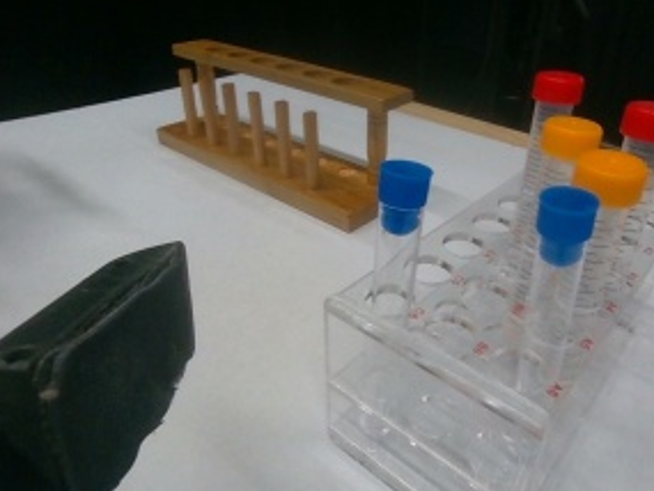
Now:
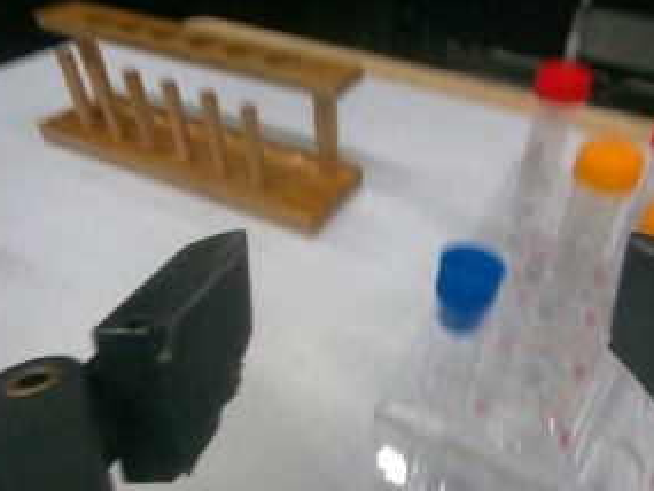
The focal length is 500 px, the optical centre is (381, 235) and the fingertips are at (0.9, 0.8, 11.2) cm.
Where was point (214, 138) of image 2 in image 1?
[282, 147]
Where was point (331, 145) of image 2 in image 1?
[380, 157]
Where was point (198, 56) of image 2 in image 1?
[281, 75]
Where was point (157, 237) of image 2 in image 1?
[223, 216]
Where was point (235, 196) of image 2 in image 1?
[292, 194]
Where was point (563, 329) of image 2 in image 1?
[519, 280]
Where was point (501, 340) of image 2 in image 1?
[456, 276]
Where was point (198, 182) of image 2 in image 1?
[266, 181]
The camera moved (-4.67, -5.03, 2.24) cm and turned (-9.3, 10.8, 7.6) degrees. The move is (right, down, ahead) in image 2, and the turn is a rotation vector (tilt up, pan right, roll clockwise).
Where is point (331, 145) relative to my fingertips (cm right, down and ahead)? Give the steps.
Same point in image 1: (380, 157)
Lens distortion: small
With the camera's turn undone = (380, 157) rotated by (9.3, -10.8, -7.6) degrees = (266, 76)
Parallax in y = 76 - 145 = -69 px
Pixels from centre = 76 - 235 = -159 px
Depth = (focal length * move down - pixels from centre * move ahead) / parallax = (500 * (-5.03) - (-159) * 2.24) / (-69) = (-2515 - (-356.16)) / (-69) = -2158.84 / (-69) = 31.3 cm
Right of the camera = (x - centre x) * depth / focal length = (331 - 381) * 31.3 / 500 = -3.1 cm
Down from the camera = (y - centre y) * depth / focal length = (145 - 235) * 31.3 / 500 = -5.6 cm
From the fingertips = (right, down, depth) - fingertips = (-3.1, -5.6, 31.3) - (0.9, 0.8, 11.2) = (-4.0, -6.4, 20.1) cm
Between the fingers? no
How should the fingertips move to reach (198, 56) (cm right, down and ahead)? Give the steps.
Same point in image 1: (281, 75)
Lens distortion: small
With the camera's turn undone = (281, 75) rotated by (9.3, -10.8, -7.6) degrees = (137, -10)
Parallax in y = -10 - 56 = -66 px
Pixels from centre = -10 - 235 = -245 px
Depth = (focal length * move down - pixels from centre * move ahead) / parallax = (500 * (-5.03) - (-245) * 2.24) / (-66) = (-2515 - (-548.8)) / (-66) = -1966.2 / (-66) = 29.8 cm
Right of the camera ~ -11.0 cm
Down from the camera ~ -10.8 cm
From the fingertips = (right, down, depth) - fingertips = (-11.0, -10.8, 29.8) - (0.9, 0.8, 11.2) = (-11.9, -11.6, 18.6) cm
Between the fingers? no
